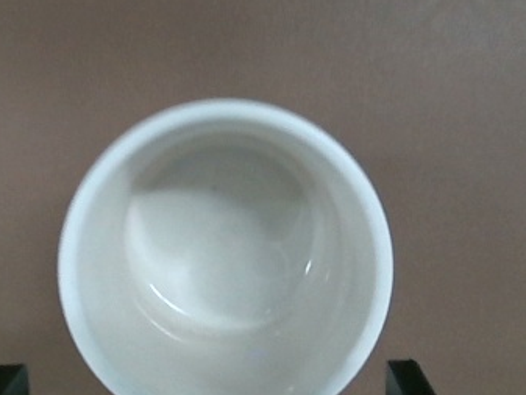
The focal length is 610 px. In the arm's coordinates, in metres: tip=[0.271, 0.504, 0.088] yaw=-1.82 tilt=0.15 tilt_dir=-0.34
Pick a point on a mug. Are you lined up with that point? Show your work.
Mug: at (225, 267)
Where the gripper would land: (218, 299)
Gap right in the image ~ 0.004 m
Gap up in the image ~ 0.013 m
Image right, in the arm's axes = (cos(yaw), sin(yaw)) = (cos(-1.82), sin(-1.82)) = (-0.247, -0.969)
Image up, in the arm's axes = (-sin(yaw), cos(yaw)) = (0.969, -0.247)
Move = gap right * image right + gap up * image up = 0.004 * (-0.247, -0.969) + 0.013 * (0.969, -0.247) = (0.012, -0.007) m
Target = tip + move = (0.271, 0.504) + (0.012, -0.007) = (0.283, 0.497) m
Length of the move = sqrt(0.012**2 + (-0.007)**2) = 0.014 m
Lined up (within 0.02 m)? 0.014 < 0.02, so yes
